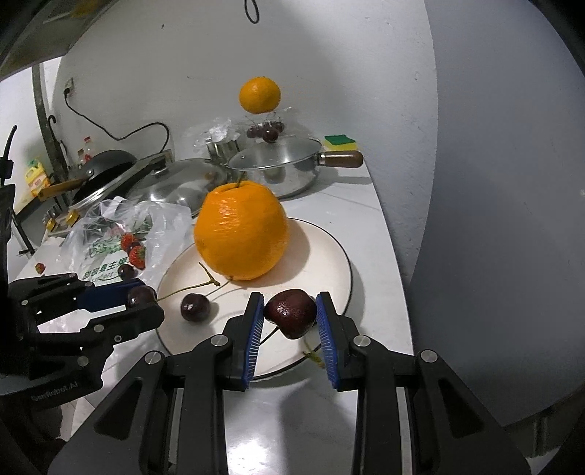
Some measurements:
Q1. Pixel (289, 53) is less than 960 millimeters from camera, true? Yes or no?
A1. yes

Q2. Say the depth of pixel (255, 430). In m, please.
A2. About 0.115 meters from the camera.

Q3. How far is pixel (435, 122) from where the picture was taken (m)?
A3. Around 0.483 meters.

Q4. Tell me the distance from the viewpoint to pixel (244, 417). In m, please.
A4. Roughly 0.124 meters from the viewpoint.

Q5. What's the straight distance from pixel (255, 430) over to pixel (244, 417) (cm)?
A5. Best guess: 1.3 centimeters.

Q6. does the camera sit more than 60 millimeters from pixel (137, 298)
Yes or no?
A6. yes

